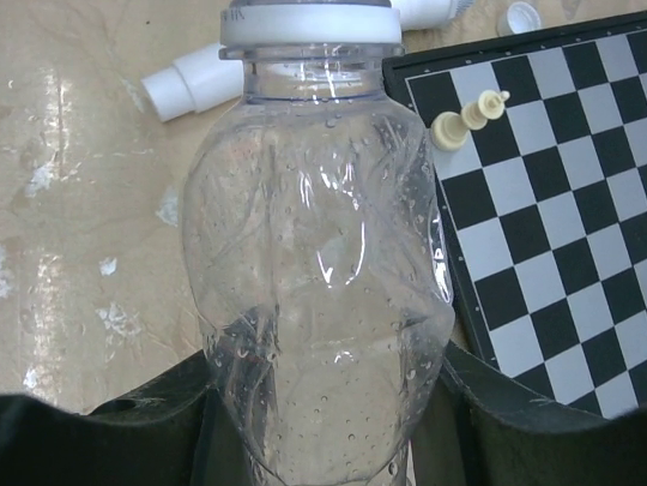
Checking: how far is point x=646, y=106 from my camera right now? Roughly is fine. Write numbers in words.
Three hundred seventy-eight millimetres
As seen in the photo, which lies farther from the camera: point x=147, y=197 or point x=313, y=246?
Point x=147, y=197
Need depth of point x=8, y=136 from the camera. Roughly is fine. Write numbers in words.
Two hundred sixty-two millimetres
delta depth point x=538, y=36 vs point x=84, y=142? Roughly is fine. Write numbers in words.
Seventy-nine millimetres
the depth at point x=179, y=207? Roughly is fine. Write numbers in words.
Two hundred eighty-three millimetres
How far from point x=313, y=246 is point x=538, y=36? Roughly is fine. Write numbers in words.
Three hundred fifty-eight millimetres
